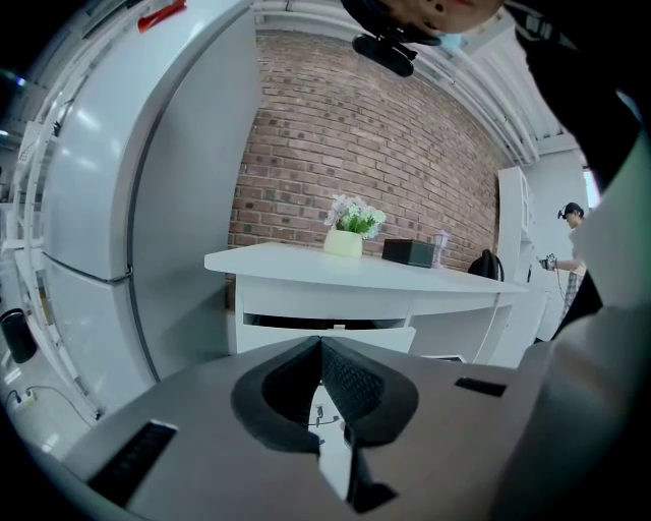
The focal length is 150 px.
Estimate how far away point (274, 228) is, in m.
0.72
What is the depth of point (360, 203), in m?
0.46
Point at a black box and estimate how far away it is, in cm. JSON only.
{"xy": [409, 251], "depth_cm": 53.4}
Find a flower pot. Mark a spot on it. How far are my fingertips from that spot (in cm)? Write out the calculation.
Where the fingertips would meet: at (334, 333), depth ≈ 11.0 cm
Flower pot: at (347, 239), depth ≈ 46.4 cm
Ahead = object depth - fingertip depth = 46.4 - 11.0 = 35.4 cm
Right of the fingertips ≈ 6.3 cm
Down from the fingertips ≈ -12.2 cm
Total distance = sqrt(ahead^2 + right^2 + down^2) = sqrt(35.4^2 + 6.3^2 + (-12.2)^2) = 38.0 cm
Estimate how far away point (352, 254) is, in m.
0.47
